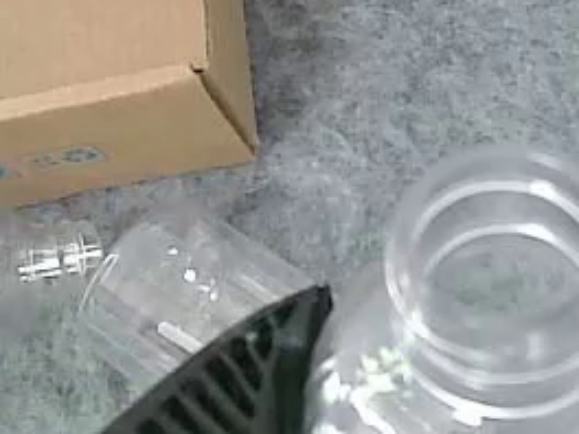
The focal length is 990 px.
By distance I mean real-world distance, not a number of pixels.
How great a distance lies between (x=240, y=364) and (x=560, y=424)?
38mm

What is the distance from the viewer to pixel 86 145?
0.254m

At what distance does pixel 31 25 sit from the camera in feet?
1.051

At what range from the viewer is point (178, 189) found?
0.286 metres

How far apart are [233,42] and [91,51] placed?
5.8 cm

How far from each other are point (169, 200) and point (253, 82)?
44 millimetres

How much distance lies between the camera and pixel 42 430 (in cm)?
27.3

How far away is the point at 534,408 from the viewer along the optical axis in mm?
105

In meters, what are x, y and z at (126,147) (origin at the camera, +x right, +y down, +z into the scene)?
(-0.041, -0.018, 0.259)

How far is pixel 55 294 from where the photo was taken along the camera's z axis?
0.281 metres

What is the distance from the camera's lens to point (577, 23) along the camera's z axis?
0.938ft

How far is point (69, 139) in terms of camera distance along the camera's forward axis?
9.81 inches

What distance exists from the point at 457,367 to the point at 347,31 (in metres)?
0.207

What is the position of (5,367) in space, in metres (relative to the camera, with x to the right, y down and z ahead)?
(-0.074, 0.040, 0.282)

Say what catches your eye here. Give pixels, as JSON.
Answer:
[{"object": "clear bottle", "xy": [498, 384]}]
